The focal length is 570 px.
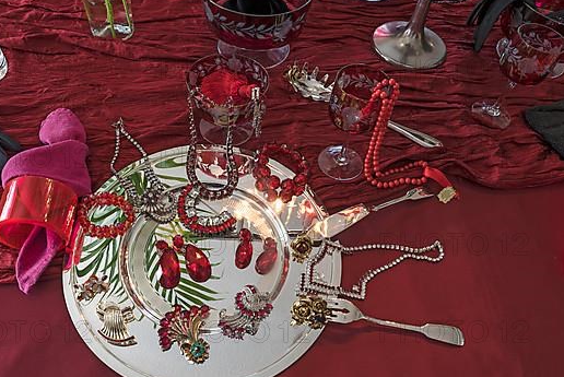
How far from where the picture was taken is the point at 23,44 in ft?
2.63

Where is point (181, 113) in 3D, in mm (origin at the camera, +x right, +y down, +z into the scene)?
(-135, -102, 761)

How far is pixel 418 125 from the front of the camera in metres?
0.79

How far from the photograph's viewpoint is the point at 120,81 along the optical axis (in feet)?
2.58

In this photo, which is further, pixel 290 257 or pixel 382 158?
pixel 382 158

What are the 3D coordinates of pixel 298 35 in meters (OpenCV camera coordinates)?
(0.02, -0.23, 0.84)

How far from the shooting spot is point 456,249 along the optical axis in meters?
0.67

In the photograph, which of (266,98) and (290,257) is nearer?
(290,257)

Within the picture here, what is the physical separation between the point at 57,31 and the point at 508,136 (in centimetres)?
67

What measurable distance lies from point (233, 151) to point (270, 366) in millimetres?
287

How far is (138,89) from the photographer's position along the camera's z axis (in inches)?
30.8

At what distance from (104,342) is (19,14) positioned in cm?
55

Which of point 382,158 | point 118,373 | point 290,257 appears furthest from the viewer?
point 382,158

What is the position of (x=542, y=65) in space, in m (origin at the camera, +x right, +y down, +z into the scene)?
(0.34, -0.16, 0.75)

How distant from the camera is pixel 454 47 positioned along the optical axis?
90 cm

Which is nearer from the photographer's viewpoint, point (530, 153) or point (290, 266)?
point (290, 266)

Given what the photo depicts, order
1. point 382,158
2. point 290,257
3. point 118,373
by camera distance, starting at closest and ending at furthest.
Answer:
point 118,373 → point 290,257 → point 382,158

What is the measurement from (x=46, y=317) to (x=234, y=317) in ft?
0.62

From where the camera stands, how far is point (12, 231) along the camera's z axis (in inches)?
23.5

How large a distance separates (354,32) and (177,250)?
0.47 meters

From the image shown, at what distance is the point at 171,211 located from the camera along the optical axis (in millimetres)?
661

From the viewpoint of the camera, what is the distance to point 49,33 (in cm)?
82

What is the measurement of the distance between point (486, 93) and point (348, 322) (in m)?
0.45
